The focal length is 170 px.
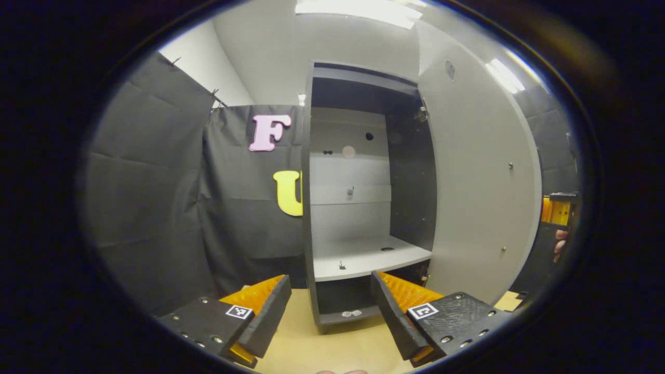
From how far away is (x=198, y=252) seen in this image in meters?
0.665

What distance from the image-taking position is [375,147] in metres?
0.687

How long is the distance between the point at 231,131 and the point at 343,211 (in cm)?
96.0

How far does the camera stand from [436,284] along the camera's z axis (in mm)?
352

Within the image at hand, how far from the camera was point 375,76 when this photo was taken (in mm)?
391

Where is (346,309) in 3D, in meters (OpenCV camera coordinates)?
(0.052, 0.450, 0.411)

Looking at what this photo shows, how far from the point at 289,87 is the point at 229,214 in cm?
243.1

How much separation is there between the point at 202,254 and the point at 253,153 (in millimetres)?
791

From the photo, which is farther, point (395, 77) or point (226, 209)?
point (226, 209)

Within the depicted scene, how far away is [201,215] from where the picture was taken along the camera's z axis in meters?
0.765

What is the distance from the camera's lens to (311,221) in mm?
621

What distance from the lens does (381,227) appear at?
0.680m

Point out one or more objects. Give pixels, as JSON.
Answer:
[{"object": "cabinet", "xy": [311, 208]}, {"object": "tan tabletop", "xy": [333, 342]}]

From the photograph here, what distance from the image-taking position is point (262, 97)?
2341mm

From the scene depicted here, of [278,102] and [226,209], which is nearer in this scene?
[226,209]

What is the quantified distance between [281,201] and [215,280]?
2.517 ft

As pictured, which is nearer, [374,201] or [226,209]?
[374,201]

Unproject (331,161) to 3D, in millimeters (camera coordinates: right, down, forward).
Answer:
(1, -126, 644)
